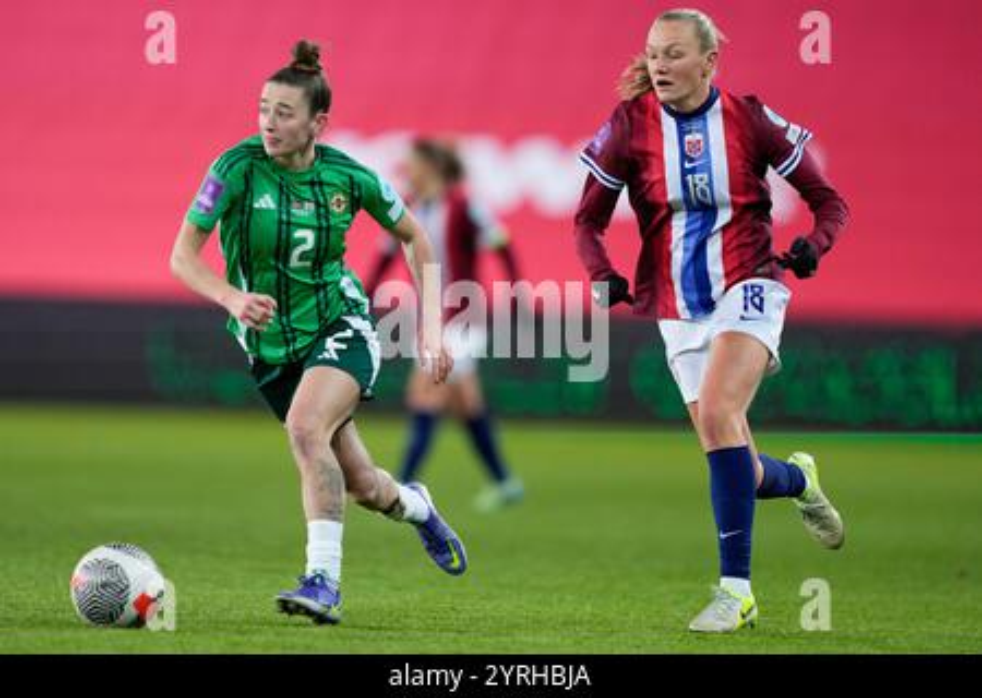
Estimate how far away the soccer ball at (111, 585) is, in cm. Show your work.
Opposite edges: (69, 585), (166, 585)
True size ≈ 32.1 cm
Apparent size = 166 − 69 = 97 px
Focal length ≈ 3890 px
Distance from the camera = focal length × true size ÷ apparent size = 3890 × 32.1 ÷ 97 = 1287.3 cm
